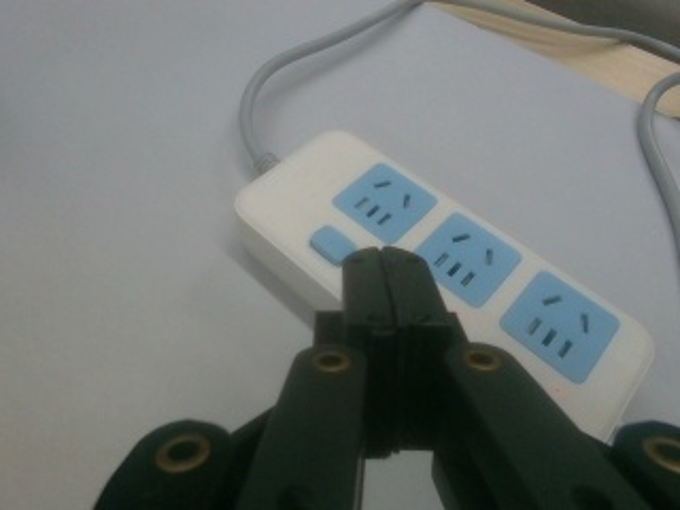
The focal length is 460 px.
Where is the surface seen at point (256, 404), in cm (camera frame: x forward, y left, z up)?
(18.1, 3.3, -5.9)

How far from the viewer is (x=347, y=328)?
0.275ft

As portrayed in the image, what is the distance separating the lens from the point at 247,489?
0.160 feet

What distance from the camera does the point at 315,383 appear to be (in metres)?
0.068

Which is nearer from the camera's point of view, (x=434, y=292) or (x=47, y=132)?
(x=434, y=292)

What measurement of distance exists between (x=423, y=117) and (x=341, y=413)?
9.56 inches

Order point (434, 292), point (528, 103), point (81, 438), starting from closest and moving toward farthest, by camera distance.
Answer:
point (434, 292) < point (81, 438) < point (528, 103)

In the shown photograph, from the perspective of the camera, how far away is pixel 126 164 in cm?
24.8

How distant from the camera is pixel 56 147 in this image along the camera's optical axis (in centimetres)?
25.3

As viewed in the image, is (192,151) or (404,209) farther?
(192,151)

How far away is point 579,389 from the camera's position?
0.515 feet

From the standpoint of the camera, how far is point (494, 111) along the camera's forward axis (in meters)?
0.281

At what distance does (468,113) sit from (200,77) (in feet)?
0.550

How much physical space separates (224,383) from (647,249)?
210 millimetres

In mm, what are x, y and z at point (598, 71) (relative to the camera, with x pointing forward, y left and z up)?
(335, -188, 134)

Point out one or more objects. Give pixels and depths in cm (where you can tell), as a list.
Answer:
- strip (536, 368)
- blue switch (330, 245): 18.5 cm

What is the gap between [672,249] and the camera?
8.98 inches

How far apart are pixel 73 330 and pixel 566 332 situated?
19.8 centimetres
